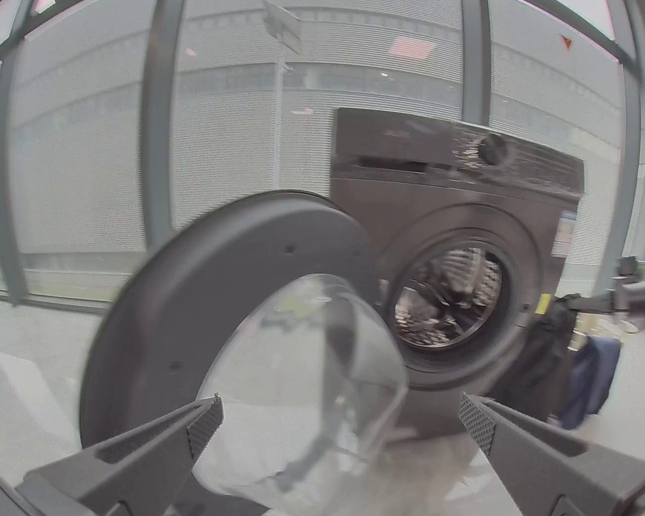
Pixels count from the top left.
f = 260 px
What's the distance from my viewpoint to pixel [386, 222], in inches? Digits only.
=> 17.6
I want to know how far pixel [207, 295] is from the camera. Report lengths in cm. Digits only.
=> 16.5
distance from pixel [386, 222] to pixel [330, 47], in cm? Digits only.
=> 99.8
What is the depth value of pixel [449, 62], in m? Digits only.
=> 0.958
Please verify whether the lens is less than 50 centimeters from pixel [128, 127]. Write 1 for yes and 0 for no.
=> 0
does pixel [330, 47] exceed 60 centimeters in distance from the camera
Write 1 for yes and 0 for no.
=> 1
